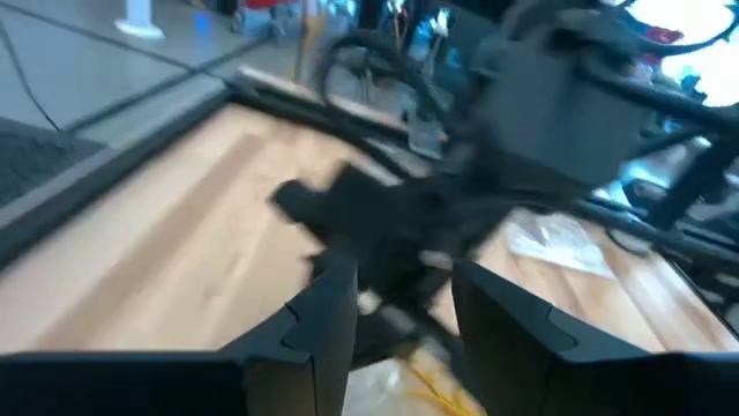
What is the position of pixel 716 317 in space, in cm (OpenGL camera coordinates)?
(45.7, -14.0, -49.2)

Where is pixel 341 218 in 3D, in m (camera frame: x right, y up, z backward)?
(-0.017, -0.004, -0.198)

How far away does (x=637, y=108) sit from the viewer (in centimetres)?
15.6

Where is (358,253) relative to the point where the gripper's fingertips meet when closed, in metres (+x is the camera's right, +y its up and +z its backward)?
(-0.017, -0.003, -0.083)

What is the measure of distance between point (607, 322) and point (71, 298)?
0.49 metres

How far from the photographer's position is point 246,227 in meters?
0.35

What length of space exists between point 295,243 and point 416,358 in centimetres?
15.1

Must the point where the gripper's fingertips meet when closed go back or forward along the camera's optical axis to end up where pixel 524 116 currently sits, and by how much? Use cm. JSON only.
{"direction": "forward", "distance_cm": 4.8}

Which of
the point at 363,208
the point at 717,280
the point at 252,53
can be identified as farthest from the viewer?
the point at 252,53

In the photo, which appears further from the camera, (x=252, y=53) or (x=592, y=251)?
(x=252, y=53)

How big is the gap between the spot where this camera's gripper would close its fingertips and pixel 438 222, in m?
0.08

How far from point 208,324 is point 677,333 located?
50.7 centimetres

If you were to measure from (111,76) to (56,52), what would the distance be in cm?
35.9

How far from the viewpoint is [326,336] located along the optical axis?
6.7 cm

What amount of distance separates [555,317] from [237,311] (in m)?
0.25

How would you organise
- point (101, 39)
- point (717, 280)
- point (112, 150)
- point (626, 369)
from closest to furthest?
1. point (626, 369)
2. point (112, 150)
3. point (717, 280)
4. point (101, 39)

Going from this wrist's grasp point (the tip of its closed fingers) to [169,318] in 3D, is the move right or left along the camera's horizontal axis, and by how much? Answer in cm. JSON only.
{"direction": "left", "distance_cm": 14.9}

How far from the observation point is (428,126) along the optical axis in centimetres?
67.3

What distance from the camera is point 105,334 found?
232 millimetres

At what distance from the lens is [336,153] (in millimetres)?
533

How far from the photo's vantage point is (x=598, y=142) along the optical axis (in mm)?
156

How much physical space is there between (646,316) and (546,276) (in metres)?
0.13

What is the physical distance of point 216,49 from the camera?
3009 millimetres

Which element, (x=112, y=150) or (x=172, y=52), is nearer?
(x=112, y=150)

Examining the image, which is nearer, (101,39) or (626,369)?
(626,369)

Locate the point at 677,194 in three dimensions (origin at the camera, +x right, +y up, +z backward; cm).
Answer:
(48.4, 2.7, -58.8)

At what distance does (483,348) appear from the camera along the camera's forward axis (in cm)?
8.4
